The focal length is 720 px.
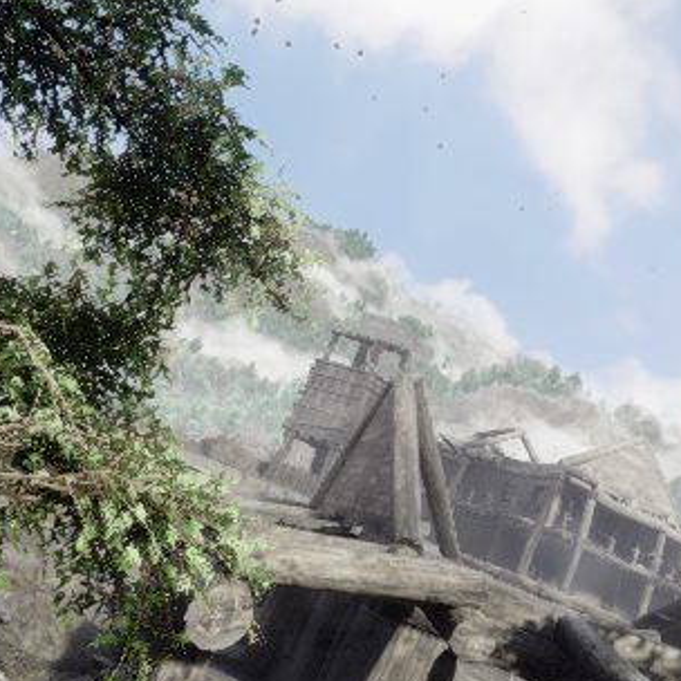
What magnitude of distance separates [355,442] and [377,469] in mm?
3165

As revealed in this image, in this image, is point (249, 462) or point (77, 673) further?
point (249, 462)

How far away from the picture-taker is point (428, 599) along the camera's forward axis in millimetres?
6671

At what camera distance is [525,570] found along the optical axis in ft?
90.0

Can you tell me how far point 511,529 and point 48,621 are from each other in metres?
20.0

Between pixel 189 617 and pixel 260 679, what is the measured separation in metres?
7.11

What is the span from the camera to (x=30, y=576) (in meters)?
18.7

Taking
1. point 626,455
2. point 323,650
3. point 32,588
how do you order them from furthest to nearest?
point 626,455, point 32,588, point 323,650

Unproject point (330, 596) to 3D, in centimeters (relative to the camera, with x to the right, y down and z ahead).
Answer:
(-15, 404, 1063)

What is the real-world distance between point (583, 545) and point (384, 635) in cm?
2318

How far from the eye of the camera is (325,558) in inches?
257

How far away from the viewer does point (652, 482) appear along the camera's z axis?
34.4 meters

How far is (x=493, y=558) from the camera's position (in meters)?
29.5

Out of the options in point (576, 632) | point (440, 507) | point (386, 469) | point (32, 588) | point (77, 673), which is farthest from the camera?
point (32, 588)

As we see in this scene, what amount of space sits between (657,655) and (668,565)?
25570mm

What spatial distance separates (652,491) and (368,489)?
27.2m

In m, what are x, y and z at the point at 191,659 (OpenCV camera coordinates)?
(-1.33, 2.88, 6.04)

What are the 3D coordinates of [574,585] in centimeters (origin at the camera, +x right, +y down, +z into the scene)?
(1070, 1139, 3124)

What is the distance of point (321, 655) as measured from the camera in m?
10.1

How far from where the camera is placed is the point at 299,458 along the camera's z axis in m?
73.0

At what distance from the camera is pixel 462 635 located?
6.39 m

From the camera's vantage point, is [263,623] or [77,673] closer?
[263,623]

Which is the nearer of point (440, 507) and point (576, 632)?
point (576, 632)
